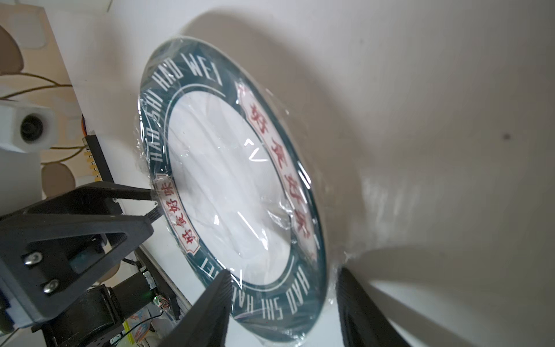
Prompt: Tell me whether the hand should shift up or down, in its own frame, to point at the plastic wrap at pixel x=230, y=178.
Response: up

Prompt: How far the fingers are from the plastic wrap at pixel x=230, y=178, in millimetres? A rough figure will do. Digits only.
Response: 60

